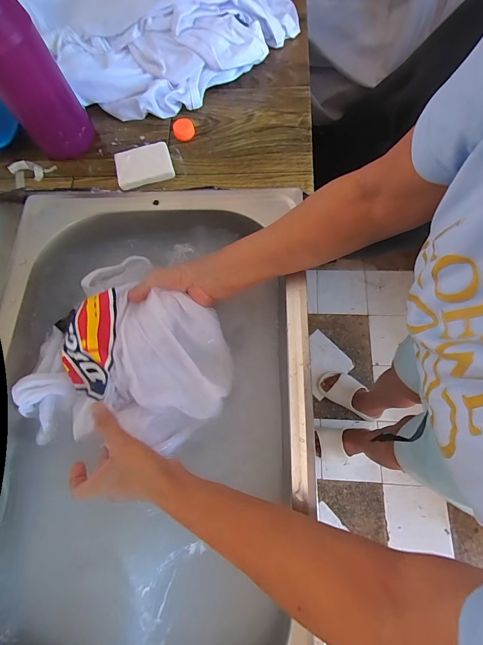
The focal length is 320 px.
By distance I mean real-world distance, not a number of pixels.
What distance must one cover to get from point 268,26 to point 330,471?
115.3 cm

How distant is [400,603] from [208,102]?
0.642 metres

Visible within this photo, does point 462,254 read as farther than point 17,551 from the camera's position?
No

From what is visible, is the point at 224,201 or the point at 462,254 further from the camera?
the point at 224,201

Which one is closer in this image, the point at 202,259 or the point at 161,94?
the point at 202,259

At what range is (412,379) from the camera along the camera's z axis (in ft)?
1.953

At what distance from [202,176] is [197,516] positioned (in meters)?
0.428

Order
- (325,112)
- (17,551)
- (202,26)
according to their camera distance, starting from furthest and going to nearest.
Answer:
(325,112) > (202,26) > (17,551)

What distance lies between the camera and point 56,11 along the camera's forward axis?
0.530 metres

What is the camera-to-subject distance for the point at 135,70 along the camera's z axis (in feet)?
1.629

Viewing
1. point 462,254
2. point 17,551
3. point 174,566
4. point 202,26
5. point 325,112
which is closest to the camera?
point 462,254

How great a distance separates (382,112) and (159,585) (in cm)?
105.4

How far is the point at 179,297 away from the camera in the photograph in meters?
0.413

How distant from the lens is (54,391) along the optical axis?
1.318 ft

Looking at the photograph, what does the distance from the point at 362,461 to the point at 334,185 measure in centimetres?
99.5

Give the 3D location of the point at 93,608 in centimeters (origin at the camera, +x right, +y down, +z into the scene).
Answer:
(-16.2, 31.3, 35.0)

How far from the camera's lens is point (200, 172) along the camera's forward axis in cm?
46.7

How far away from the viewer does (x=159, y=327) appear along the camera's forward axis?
403 millimetres

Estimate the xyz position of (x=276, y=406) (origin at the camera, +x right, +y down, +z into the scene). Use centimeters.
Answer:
(4.7, 11.2, 41.6)

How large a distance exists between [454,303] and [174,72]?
1.723ft

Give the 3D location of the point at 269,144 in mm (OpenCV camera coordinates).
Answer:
(42, -268, 475)

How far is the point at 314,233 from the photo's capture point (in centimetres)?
34.3

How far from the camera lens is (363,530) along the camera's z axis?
99.3 centimetres
